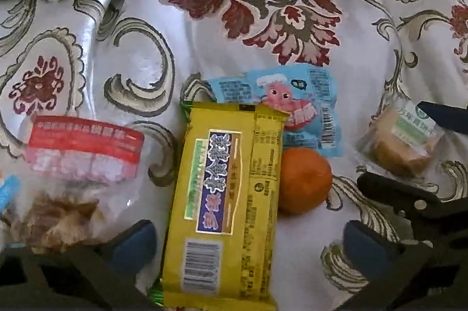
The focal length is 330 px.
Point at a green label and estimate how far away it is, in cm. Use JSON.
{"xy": [410, 127], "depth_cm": 20.7}
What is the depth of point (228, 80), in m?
0.19
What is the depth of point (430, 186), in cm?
20.3
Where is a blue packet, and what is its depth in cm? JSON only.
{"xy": [291, 98], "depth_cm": 20.4}
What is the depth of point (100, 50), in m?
0.17
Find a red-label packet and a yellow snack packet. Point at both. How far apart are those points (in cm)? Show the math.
Red-label packet: at (82, 151), depth: about 13.4 cm
Yellow snack packet: at (225, 205), depth: about 15.1 cm
Gap across the image: about 6.8 cm
Depth gap = 15.1 - 13.4 = 1.7 cm
Total distance = sqrt(gap across the image^2 + depth gap^2) = sqrt(6.8^2 + 1.7^2) = 7.0 cm
